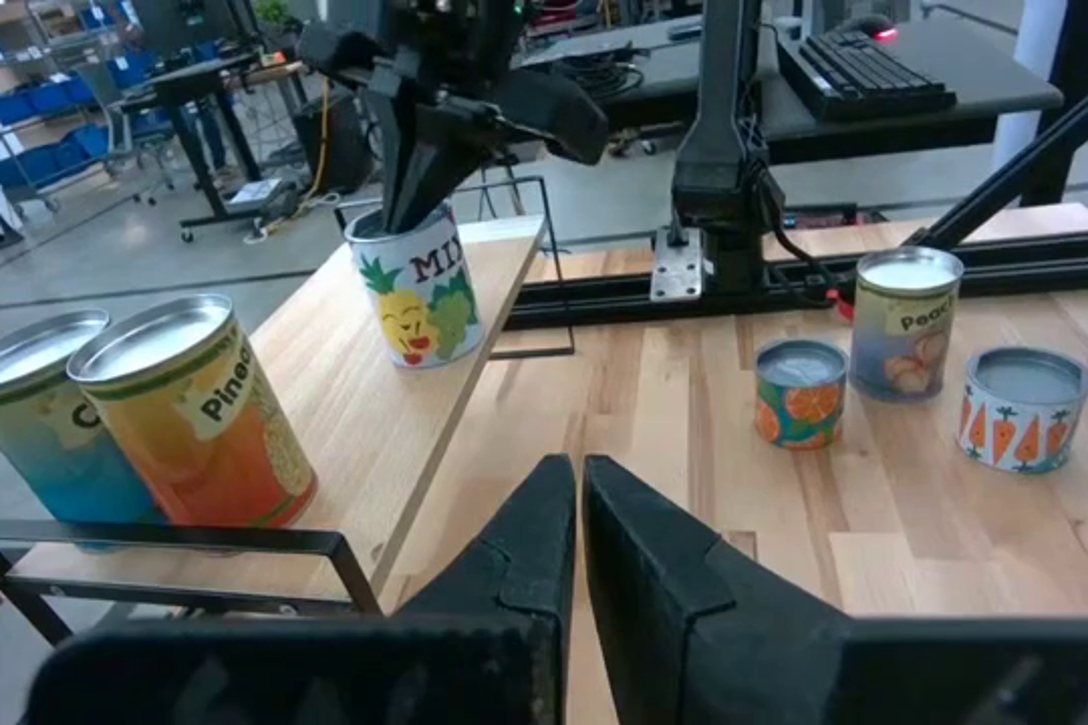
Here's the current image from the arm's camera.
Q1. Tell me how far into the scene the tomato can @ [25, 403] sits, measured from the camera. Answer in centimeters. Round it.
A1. 27 centimeters

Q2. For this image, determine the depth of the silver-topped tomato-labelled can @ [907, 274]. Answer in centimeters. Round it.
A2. 47 centimeters

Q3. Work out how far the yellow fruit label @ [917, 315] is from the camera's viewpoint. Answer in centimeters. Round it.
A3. 46 centimeters

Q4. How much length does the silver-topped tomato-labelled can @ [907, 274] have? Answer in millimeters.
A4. 116 millimeters

